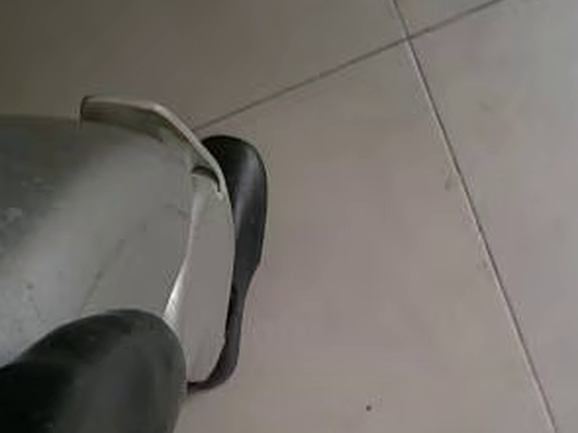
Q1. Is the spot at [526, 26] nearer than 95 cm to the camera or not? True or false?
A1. True.

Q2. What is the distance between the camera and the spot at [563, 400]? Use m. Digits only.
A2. 0.635

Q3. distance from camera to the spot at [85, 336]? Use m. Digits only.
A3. 0.081

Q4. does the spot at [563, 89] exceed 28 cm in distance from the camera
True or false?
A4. True.

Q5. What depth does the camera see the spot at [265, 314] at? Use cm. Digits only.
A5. 62.9

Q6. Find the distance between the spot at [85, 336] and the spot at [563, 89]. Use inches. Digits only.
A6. 22.8

